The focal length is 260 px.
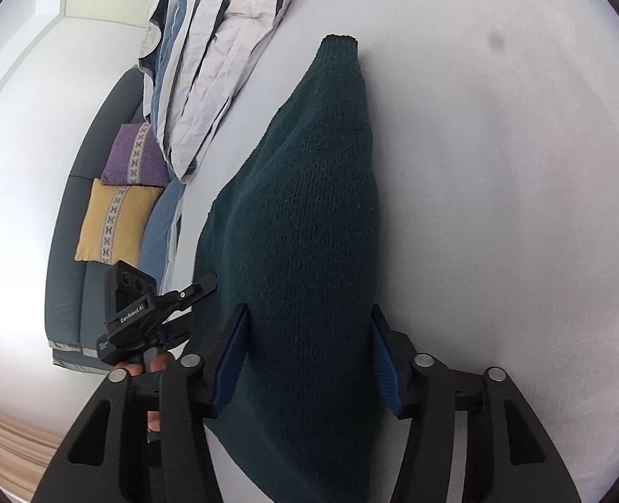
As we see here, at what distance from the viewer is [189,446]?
41 millimetres

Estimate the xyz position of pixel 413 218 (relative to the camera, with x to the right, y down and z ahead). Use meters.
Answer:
(0.042, -0.013, 0.098)

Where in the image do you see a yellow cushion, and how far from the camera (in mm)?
[112, 221], 1006 mm

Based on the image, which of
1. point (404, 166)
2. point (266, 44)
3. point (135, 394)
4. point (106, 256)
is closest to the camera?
point (135, 394)

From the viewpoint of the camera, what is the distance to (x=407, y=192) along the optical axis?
10.2cm

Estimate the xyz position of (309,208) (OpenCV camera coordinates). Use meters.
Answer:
(0.000, -0.018, 0.107)

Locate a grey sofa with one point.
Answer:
(68,268)

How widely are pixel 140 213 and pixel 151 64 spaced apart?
30.76 inches

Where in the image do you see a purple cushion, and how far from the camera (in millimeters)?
(135, 154), 1009 millimeters

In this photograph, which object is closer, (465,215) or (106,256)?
(465,215)

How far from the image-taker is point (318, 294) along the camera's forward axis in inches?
4.02

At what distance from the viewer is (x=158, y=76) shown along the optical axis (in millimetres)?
443

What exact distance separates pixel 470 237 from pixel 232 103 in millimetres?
485

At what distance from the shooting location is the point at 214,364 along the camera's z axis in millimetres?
75

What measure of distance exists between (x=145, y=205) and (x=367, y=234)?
4.111 ft

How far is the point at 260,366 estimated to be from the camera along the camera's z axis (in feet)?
0.347

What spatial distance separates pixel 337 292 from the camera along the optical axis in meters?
0.102

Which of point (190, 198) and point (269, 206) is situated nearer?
point (269, 206)

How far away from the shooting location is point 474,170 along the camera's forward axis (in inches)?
3.04

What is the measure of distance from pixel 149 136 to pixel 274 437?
4.580ft
